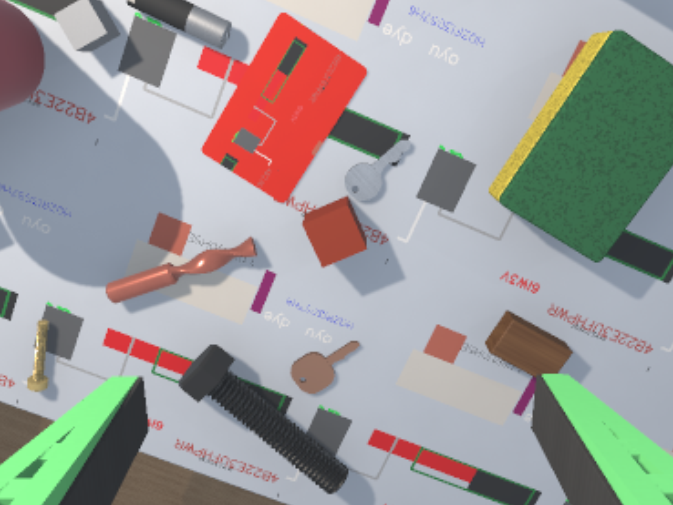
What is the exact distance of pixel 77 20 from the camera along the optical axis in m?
0.31

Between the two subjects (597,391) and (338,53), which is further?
(597,391)

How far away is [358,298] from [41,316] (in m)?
0.19

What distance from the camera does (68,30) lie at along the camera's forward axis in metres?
0.31

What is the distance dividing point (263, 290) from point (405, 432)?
0.13 meters

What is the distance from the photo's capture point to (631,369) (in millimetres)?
376

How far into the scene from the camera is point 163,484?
4.257ft

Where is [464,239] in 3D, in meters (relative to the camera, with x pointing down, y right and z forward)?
(-0.007, 0.073, 0.356)

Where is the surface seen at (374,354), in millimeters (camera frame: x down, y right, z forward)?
(61, 23, 377)

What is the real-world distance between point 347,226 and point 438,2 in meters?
0.12

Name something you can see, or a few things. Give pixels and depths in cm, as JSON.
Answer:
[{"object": "sponge", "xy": [602, 143], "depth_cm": 30.7}, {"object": "cube", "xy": [334, 232], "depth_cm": 33.0}, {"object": "battery", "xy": [179, 13], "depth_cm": 31.3}, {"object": "card", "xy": [283, 108], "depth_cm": 33.7}, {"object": "key", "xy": [372, 172], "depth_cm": 34.3}]

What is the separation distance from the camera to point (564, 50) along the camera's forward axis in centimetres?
32.6

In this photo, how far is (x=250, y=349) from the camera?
1.240 feet

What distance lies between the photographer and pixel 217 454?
0.40m

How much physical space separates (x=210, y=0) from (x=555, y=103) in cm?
18.3

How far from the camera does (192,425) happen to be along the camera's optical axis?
0.39 metres

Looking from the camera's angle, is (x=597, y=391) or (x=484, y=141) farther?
(x=597, y=391)
